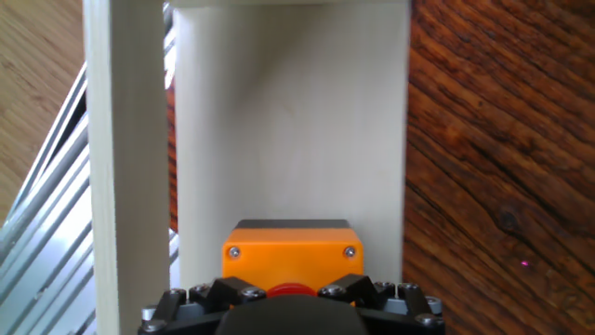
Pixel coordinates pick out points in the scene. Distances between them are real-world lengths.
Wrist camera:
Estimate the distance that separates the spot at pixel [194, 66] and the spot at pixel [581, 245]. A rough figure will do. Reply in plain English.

The distance is about 546 millimetres.

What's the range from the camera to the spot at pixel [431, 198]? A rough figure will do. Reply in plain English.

The depth is 567 millimetres.

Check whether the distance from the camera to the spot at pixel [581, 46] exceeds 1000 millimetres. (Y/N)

N

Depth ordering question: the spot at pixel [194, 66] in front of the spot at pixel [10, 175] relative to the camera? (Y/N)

Y

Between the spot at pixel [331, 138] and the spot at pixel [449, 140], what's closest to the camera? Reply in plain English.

The spot at pixel [331, 138] is closer to the camera.

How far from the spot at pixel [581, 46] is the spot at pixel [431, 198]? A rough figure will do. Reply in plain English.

About 272 millimetres.

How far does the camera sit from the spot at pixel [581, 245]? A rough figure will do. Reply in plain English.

560 millimetres.

